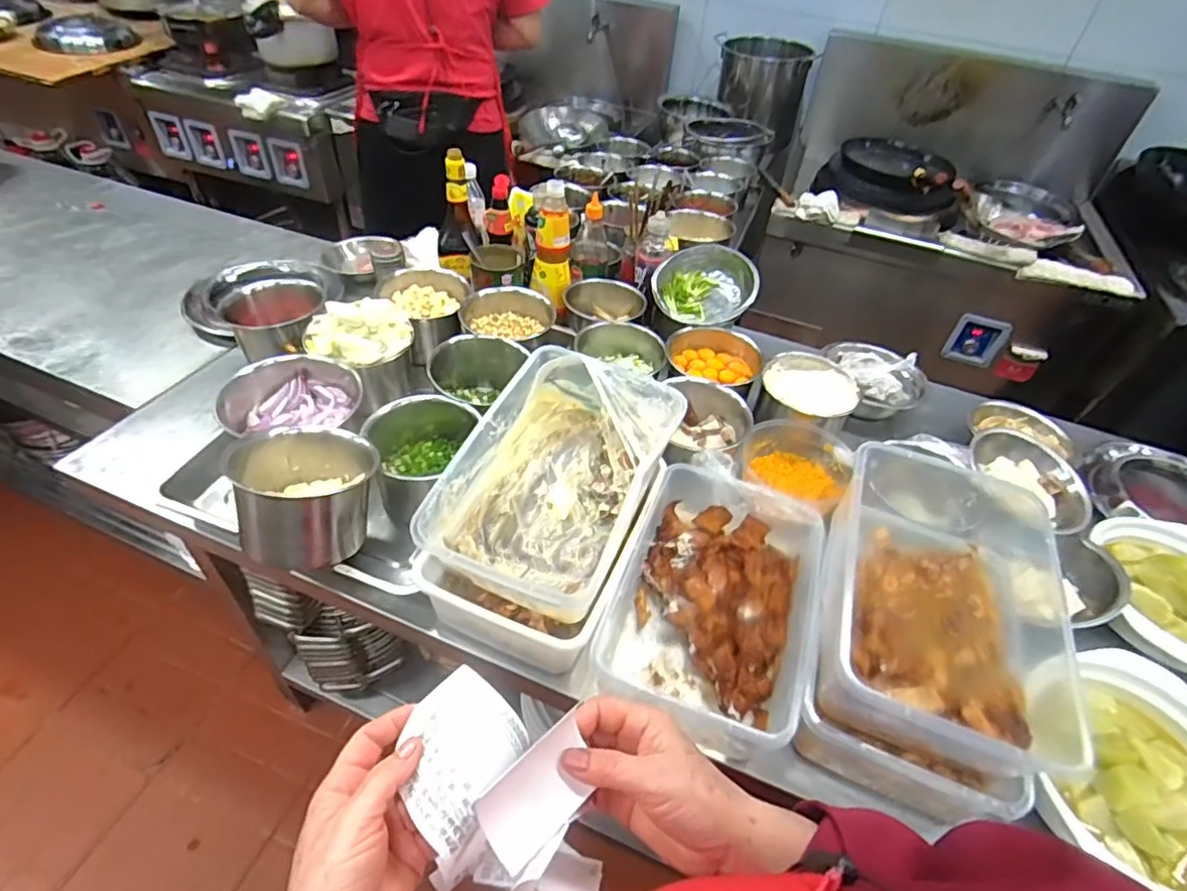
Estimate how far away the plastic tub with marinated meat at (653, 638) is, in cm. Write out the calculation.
Edge pixels: (792, 500), (696, 743)
True span ≈ 30.6 cm
Span in the image = √((792 - 696)² + (743 - 500)²) = 261 px
Focal length ≈ 600 px
Distance = focal length · true span / span in the image = 600 · 30.6 / 261 = 70.3 cm
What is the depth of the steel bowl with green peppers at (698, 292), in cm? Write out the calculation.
Edge pixels: (650, 286), (759, 286)
True span ≈ 19.5 cm
Span in the image = 759 - 650 = 109 px
Distance = focal length · true span / span in the image = 600 · 19.5 / 109 = 107.3 cm
